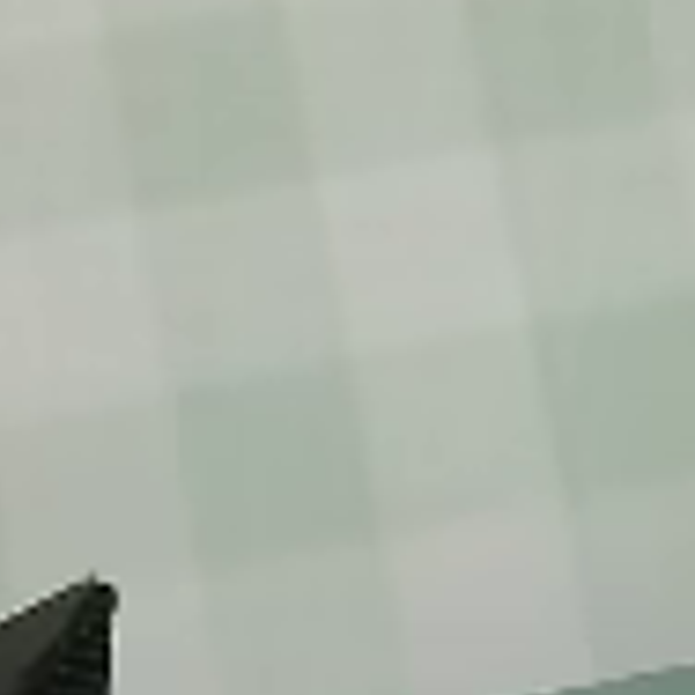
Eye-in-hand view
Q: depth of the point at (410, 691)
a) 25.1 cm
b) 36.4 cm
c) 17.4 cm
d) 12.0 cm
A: b)
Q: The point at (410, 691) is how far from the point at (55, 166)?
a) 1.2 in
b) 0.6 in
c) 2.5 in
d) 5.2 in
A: d)
